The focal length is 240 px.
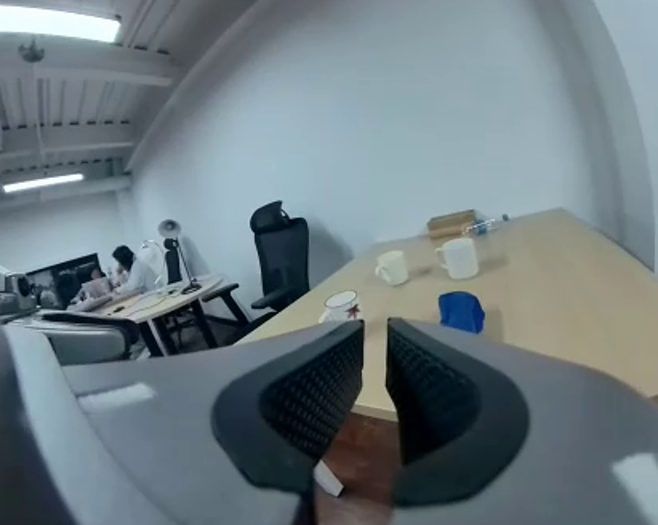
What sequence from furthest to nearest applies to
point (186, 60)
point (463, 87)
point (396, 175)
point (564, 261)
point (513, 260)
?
point (186, 60), point (396, 175), point (463, 87), point (513, 260), point (564, 261)

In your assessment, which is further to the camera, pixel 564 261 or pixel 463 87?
pixel 463 87

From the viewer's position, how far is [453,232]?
3.159 feet

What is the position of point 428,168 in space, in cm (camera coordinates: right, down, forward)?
(47.0, -44.0, 102.1)

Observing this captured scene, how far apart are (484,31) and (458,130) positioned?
49.6 centimetres

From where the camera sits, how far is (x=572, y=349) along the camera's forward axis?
24.5cm

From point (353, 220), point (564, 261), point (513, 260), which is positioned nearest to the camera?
point (564, 261)

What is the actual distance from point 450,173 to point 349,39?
92.8 centimetres

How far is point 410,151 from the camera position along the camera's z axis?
1.033 meters

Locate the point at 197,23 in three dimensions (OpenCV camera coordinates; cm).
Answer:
(-123.4, -184.4, 132.9)

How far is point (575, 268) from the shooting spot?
1.253 feet

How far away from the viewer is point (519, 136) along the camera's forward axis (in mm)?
722

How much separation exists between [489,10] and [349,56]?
0.754m

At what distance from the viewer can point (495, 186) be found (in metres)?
0.870

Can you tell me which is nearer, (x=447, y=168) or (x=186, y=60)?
(x=447, y=168)

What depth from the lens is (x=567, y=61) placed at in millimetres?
453

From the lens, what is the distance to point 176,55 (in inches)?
64.98

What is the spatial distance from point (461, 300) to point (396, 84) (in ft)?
3.530

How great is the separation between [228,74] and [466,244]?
81.92 inches

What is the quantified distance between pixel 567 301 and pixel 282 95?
170.0cm

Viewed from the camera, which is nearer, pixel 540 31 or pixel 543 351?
pixel 543 351

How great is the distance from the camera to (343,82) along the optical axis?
3.517 ft

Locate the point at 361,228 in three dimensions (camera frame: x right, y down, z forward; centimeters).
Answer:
(18.0, -19.4, 136.8)
